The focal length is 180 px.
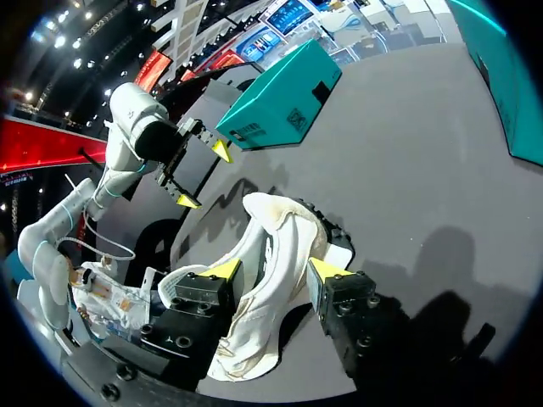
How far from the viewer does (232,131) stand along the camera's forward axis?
21.66 inches

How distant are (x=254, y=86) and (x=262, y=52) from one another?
774.0cm

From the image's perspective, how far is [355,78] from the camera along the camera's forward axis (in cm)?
35.8

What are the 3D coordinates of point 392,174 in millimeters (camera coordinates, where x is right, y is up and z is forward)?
(147, 27, 186)

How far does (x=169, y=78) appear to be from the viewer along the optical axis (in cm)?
493.2

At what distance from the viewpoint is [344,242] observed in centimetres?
17.9

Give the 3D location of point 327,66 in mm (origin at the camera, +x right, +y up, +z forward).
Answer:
(148, 356, 386)

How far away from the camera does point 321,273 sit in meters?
0.092

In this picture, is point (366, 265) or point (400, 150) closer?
point (366, 265)

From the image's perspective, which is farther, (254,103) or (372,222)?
(254,103)

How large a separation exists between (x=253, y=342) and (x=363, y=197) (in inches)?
8.27

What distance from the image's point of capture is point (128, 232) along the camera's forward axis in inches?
75.01

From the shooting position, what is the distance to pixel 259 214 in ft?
0.504

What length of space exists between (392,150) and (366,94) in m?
0.182

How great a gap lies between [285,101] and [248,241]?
298mm

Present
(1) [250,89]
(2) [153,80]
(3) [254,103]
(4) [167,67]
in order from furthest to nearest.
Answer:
(4) [167,67] > (2) [153,80] > (1) [250,89] > (3) [254,103]

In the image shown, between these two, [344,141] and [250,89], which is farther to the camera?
[250,89]

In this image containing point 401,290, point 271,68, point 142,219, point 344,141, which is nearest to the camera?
point 401,290

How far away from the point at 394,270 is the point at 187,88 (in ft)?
9.304

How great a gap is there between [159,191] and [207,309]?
2.559m

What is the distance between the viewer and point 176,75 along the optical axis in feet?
16.559

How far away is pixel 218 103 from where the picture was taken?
2319 millimetres

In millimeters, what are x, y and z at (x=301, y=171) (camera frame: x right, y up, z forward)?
(53, 45, 332)
